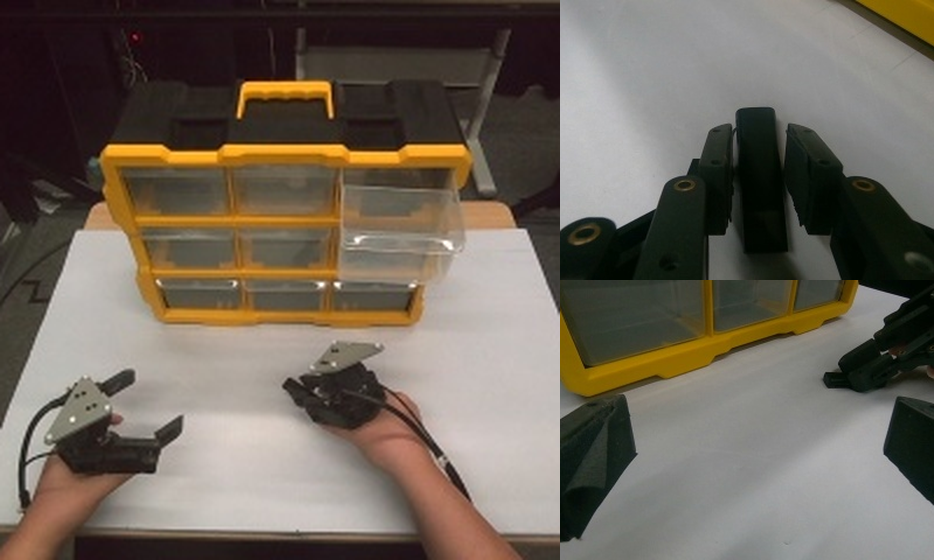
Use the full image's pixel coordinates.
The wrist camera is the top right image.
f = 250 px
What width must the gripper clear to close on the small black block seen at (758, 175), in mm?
15 millimeters.
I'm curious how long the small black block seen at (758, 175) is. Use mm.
56 millimeters.
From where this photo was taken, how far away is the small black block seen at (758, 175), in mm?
92 millimeters.
